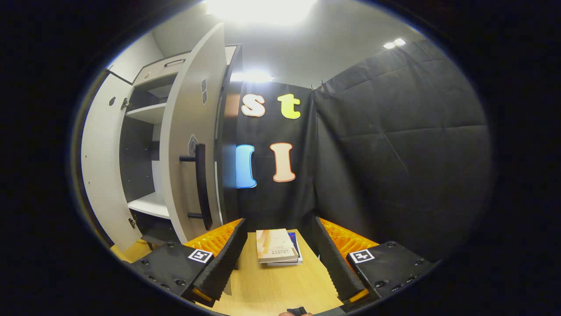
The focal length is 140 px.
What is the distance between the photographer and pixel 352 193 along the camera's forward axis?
2.483 feet

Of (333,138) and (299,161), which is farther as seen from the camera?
(299,161)

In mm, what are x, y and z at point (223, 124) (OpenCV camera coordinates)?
(-170, -123, 376)

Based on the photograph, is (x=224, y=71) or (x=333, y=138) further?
(x=333, y=138)

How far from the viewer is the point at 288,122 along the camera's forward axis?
1.099 meters

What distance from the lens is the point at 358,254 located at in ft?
0.200

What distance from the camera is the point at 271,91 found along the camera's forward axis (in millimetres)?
1086

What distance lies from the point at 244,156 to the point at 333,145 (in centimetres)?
61.7

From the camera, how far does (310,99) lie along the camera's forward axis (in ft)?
3.885

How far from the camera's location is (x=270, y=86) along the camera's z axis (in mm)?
1087

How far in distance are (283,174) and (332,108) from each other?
67.9cm

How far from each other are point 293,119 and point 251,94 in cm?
42.3

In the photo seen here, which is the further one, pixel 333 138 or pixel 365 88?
pixel 333 138

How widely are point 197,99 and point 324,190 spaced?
974 millimetres

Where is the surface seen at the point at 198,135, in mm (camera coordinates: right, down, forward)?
(-157, -56, 230)

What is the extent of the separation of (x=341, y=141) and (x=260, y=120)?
0.614 meters

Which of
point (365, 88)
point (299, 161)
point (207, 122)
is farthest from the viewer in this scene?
point (299, 161)

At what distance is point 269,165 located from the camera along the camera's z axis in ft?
3.315

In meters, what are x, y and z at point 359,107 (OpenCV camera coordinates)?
(0.462, -0.359, 0.680)

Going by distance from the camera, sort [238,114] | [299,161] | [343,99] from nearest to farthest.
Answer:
1. [343,99]
2. [238,114]
3. [299,161]

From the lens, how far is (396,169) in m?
0.475

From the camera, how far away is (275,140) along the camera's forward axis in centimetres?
104.6

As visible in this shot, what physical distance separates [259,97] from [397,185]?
115.5 centimetres
